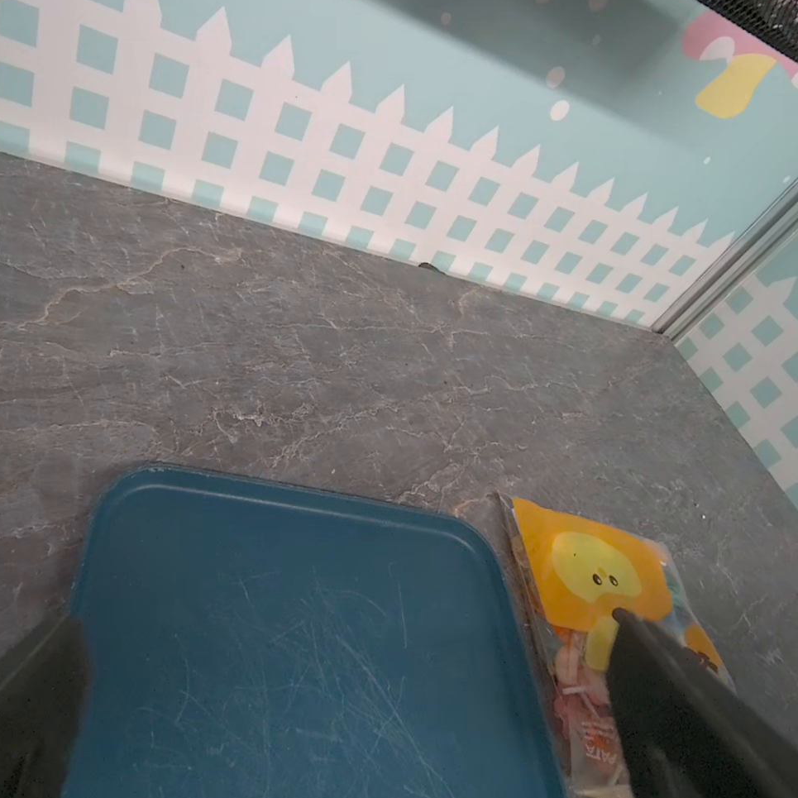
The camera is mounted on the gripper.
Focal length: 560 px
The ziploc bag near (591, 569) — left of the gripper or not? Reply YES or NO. NO.
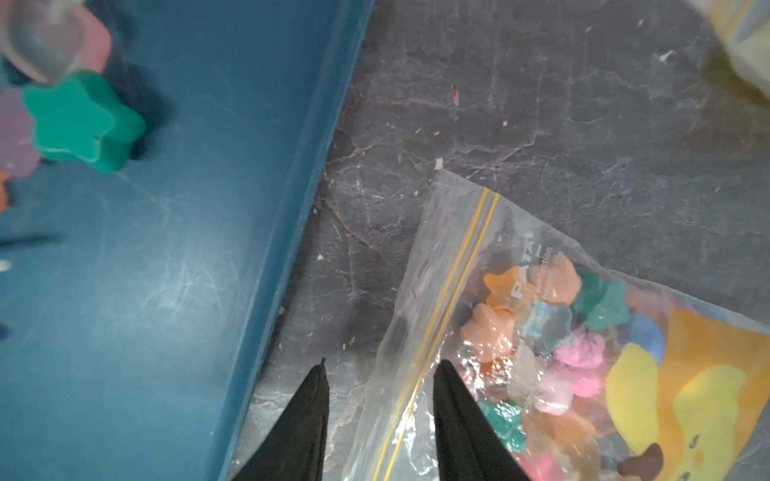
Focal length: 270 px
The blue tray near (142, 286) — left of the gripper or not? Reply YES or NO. YES.
